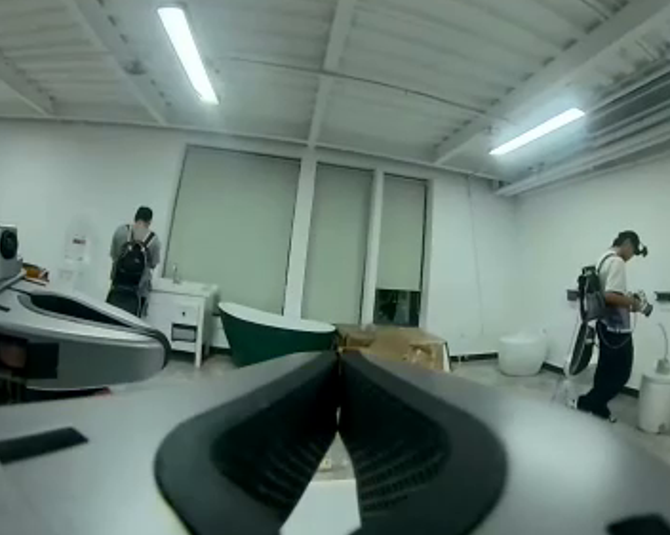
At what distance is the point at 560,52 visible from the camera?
4.684 feet

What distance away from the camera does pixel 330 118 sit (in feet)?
10.017

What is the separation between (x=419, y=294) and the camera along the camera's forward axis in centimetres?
397.9

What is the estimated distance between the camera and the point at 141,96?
234.8cm

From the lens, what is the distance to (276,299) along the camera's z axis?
370.4 cm

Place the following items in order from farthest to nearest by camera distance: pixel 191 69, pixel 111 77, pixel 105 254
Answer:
pixel 105 254 → pixel 111 77 → pixel 191 69

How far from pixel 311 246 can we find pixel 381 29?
2.634 meters

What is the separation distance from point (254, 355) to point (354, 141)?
279.5 cm

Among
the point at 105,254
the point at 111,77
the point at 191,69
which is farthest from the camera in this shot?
the point at 105,254

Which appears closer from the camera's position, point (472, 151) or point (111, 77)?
point (111, 77)

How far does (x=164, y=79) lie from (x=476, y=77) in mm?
3108

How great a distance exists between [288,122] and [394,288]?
8.529 ft

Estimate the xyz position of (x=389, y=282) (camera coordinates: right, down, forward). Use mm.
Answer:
(733, 216, 3894)

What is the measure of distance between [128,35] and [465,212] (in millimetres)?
4496

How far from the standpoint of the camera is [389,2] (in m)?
1.354

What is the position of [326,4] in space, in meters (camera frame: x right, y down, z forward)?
(-0.079, -1.730, 1.424)

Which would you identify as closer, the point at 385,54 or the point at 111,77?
the point at 385,54

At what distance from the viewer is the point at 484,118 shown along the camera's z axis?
2486mm

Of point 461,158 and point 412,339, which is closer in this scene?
point 412,339

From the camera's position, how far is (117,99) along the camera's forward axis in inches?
108.33

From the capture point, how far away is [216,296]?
3.365 meters

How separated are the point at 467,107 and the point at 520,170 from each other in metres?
2.206

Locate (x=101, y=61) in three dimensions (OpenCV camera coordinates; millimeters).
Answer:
(-2447, -1953, 1998)
